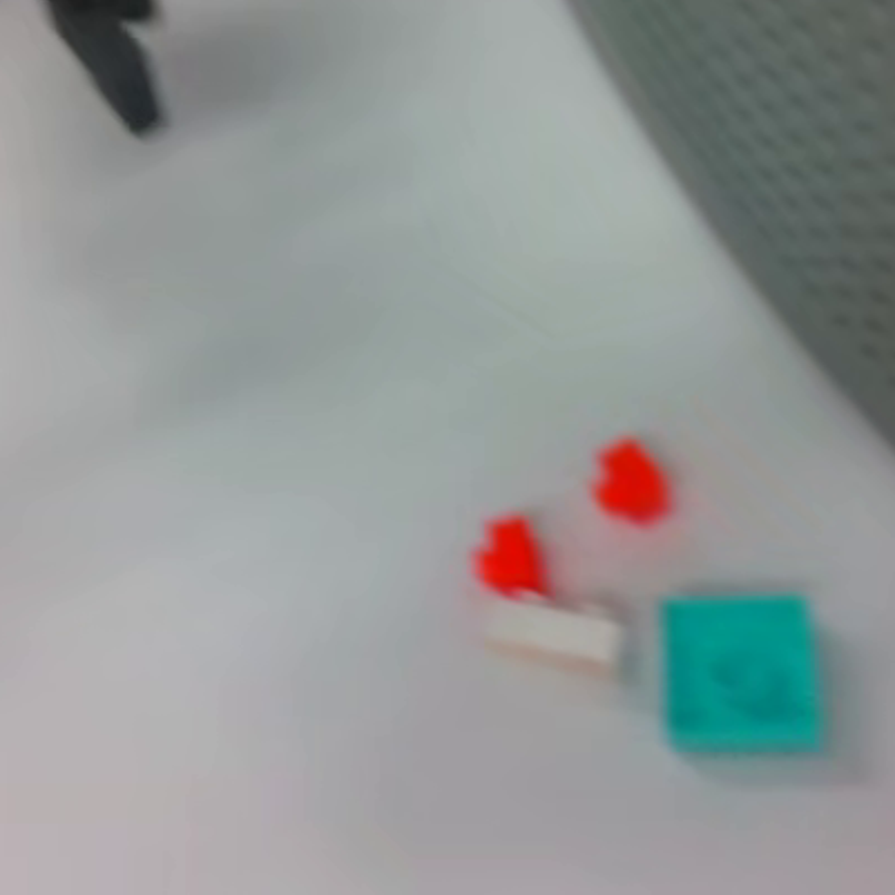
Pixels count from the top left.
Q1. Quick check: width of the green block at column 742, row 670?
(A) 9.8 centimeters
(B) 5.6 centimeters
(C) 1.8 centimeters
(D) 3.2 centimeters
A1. (D) 3.2 centimeters

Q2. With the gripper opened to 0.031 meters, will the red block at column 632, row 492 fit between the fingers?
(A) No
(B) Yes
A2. (B) Yes

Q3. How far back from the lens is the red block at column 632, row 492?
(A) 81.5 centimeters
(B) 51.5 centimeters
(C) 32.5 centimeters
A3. (C) 32.5 centimeters

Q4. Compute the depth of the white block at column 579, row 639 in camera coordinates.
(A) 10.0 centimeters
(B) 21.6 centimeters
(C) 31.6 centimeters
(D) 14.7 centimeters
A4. (C) 31.6 centimeters

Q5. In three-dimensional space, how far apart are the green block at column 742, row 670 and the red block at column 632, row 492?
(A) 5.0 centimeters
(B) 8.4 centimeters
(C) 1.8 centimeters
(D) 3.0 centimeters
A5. (A) 5.0 centimeters

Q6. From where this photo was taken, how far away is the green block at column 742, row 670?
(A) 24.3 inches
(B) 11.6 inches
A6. (B) 11.6 inches

